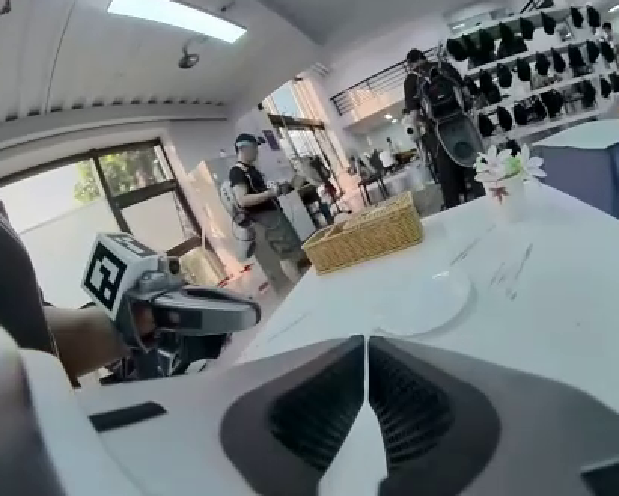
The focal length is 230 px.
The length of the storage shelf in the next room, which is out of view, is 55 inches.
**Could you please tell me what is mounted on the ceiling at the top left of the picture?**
It is a bright rectangular light.

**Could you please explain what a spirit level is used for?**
A spirit level is used to check whether a surface is perfectly horizontal or vertical.

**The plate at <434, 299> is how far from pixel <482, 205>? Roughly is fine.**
That's roughly 347 millimeters.

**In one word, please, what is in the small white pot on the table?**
Flowers

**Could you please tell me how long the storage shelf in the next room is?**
55 inches

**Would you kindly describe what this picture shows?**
A gripper is held over a white table with a basket, a plate and flowers on it, while people wearing backpacks stand in a bright room behind.

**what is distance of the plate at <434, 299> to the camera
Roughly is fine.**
I'd estimate 298 millimeters.

